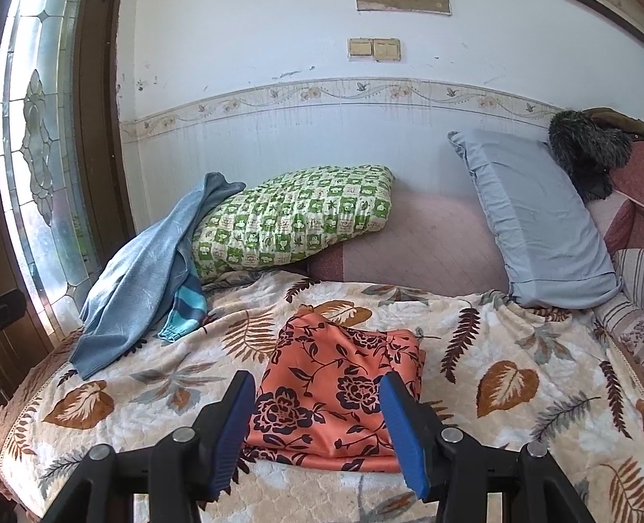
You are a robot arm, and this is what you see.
Question: Tell me the distance from the camera to the folded orange cloth located at (341, 392).
Answer: 38.2 centimetres, roughly.

Question: How far into the scene is the blanket located at (529, 383), counting from the camera?
Answer: The camera is 41.9 centimetres from the blanket located at (529, 383).

Question: What's the distance between the folded orange cloth located at (341, 392) and the blanket located at (529, 383)?
Answer: That's roughly 35.7 centimetres.

Question: How far is the point at (440, 477) to the point at (521, 461)?
Answer: 2.7 centimetres or so.

Question: how far away is the point at (112, 319) from the camera in this shot
Answer: Depth: 55.6 centimetres.

Question: How much farther off is the point at (284, 103) than the point at (552, 370)?
Answer: The gap is 52.5 centimetres.

Question: Say the depth of the point at (112, 235).
Answer: Looks like 105.2 centimetres.

